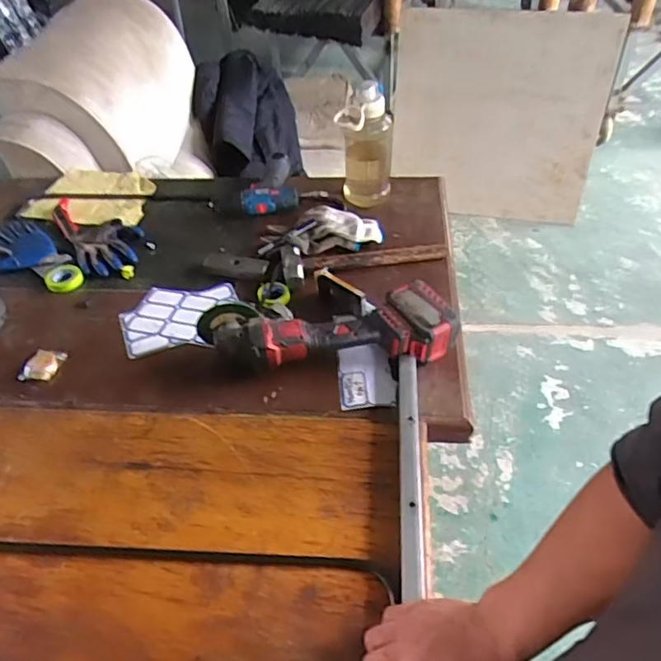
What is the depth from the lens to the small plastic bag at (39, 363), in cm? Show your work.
Opposite edges: (17, 378), (67, 354)
True size across the view: about 9.1 cm
Apparent size = sqrt((67 - 17)^2 + (378 - 354)^2) = 55 px
Focal length: about 570 px
Distance from the camera = focal length * true size / apparent size = 570 * 9.1 / 55 = 94.3 cm
